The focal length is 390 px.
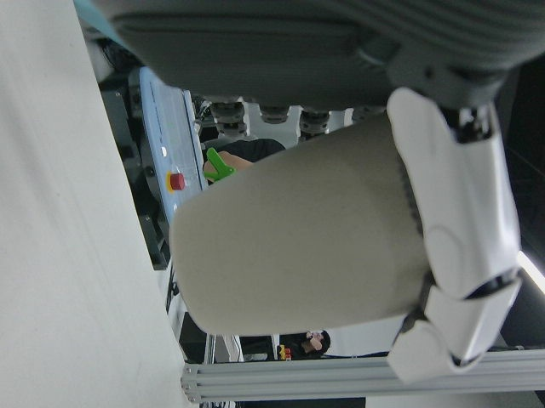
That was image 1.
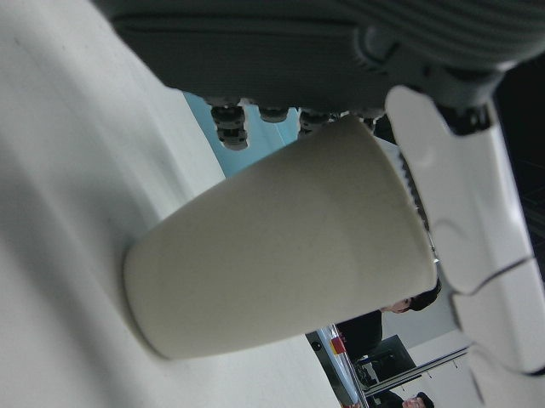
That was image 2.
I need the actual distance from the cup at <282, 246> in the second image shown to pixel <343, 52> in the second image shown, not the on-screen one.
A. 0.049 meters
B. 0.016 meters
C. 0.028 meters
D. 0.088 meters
A. 0.049 meters

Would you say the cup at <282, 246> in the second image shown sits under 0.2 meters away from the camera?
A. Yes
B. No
A. Yes

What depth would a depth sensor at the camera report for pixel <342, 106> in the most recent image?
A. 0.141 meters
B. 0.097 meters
B. 0.097 meters

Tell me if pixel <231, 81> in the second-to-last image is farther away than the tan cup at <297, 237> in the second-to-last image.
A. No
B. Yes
A. No

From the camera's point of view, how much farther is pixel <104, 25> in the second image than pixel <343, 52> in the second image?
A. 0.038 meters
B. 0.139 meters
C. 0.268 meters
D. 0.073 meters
B. 0.139 meters

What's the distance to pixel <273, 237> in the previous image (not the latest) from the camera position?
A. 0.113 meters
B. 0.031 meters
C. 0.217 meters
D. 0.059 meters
A. 0.113 meters

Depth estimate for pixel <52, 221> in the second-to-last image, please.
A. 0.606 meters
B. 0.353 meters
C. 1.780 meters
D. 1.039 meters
B. 0.353 meters

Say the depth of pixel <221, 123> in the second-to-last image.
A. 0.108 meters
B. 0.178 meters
B. 0.178 meters

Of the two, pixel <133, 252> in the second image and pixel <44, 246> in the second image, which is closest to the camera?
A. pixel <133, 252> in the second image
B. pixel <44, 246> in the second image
B. pixel <44, 246> in the second image

